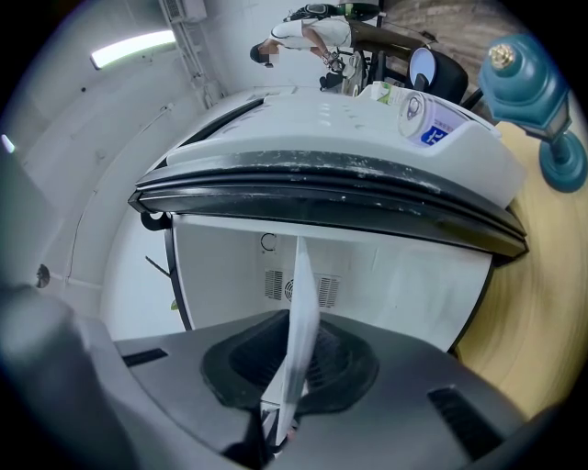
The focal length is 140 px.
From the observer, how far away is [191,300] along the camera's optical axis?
0.172 meters

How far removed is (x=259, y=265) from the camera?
14.38 inches

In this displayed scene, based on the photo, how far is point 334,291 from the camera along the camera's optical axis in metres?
0.338

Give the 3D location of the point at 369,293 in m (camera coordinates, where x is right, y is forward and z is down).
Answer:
(0.192, 0.315, 0.141)

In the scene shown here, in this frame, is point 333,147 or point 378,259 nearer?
point 333,147

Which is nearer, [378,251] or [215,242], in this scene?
[215,242]

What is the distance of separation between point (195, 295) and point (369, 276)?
36.1 centimetres

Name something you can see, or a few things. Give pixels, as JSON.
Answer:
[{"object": "shelf", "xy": [299, 341]}]

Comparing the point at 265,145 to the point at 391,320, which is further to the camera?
the point at 391,320

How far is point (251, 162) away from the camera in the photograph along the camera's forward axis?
7.1cm

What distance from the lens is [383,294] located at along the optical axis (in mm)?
303

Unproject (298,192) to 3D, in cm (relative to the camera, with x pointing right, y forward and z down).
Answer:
(0.3, 8.9, -3.0)

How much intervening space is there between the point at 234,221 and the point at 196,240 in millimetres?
97

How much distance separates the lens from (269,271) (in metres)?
0.364

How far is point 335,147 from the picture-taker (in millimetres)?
69

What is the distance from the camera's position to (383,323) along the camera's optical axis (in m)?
0.301

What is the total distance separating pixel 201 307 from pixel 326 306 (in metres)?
0.296

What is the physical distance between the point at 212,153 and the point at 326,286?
1.140 ft
